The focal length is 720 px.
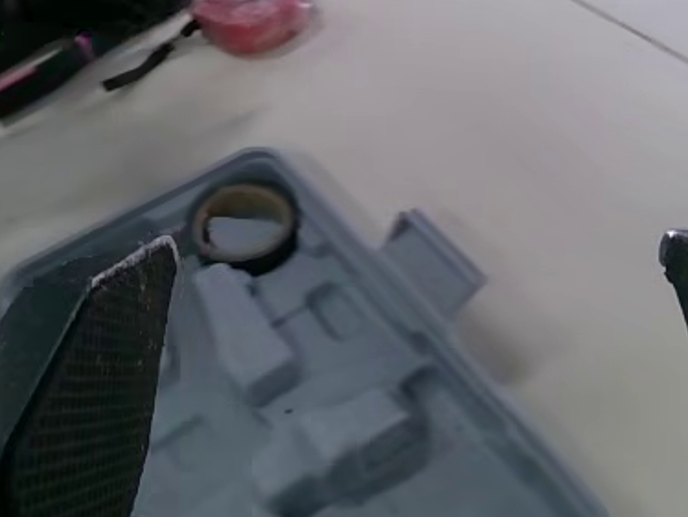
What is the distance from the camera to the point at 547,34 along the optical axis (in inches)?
13.87

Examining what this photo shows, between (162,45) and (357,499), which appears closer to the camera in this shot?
(357,499)

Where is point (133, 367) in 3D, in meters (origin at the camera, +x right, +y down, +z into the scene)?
(-0.025, 0.013, 0.088)

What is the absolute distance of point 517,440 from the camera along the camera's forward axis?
0.209 metres

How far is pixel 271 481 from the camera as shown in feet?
0.715

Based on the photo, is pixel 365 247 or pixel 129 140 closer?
pixel 365 247

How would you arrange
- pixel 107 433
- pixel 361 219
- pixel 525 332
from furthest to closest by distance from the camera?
pixel 361 219 > pixel 525 332 > pixel 107 433

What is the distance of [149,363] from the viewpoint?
0.309 ft

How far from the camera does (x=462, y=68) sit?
34.3 centimetres

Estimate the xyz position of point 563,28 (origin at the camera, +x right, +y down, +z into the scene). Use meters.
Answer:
(0.111, -0.116, 0.352)

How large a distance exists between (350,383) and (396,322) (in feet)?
0.083

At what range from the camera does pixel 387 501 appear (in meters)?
0.216

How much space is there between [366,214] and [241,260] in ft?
0.181

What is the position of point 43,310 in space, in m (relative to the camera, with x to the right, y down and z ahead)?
(-0.030, 0.005, 0.074)

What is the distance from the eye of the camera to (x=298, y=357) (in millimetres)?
247

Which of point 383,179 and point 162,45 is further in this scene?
point 162,45

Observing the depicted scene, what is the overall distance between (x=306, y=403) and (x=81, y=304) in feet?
0.545

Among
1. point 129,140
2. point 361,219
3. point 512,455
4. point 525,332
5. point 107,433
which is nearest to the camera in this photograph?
point 107,433

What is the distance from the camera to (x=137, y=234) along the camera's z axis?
28.7 centimetres

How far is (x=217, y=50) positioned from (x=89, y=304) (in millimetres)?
333

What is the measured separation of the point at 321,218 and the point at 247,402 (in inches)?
2.99

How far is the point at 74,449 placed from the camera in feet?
0.231

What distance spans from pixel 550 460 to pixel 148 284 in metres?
0.144
